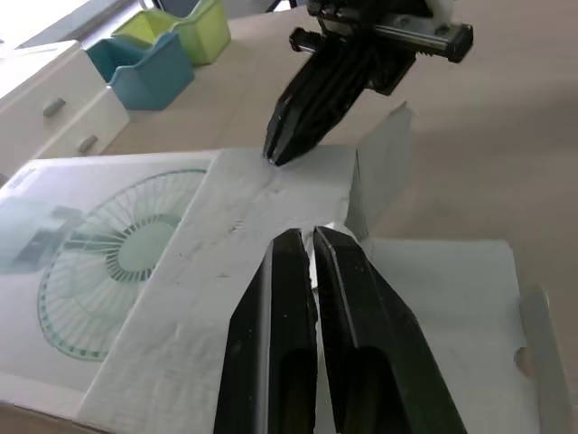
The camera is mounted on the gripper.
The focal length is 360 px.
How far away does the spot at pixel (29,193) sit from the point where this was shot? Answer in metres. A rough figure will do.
0.23 metres
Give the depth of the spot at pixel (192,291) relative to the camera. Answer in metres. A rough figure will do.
0.14 metres
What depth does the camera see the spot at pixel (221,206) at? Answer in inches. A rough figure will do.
7 inches
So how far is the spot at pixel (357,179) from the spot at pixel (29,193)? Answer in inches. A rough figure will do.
8 inches
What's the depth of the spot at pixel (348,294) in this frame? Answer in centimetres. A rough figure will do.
7 centimetres
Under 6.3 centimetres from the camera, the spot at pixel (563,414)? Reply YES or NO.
NO
